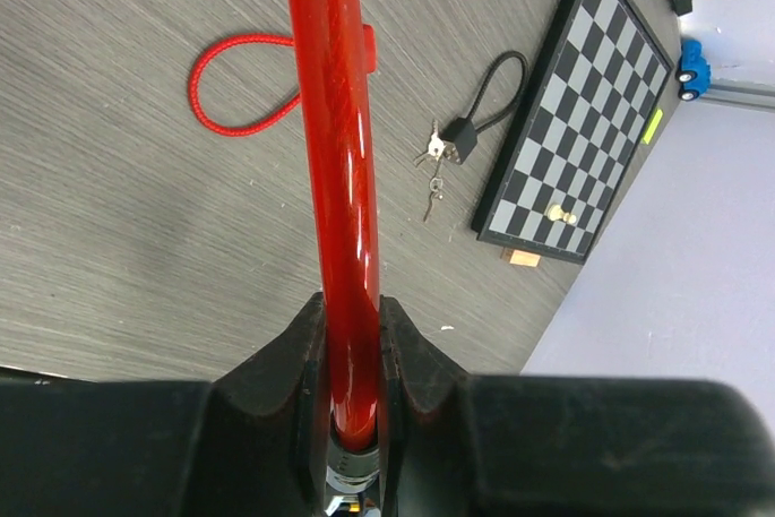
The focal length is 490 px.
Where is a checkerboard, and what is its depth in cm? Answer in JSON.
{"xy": [601, 70], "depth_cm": 57.4}
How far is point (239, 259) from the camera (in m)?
0.37
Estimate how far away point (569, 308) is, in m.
0.84
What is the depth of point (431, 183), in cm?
48.4
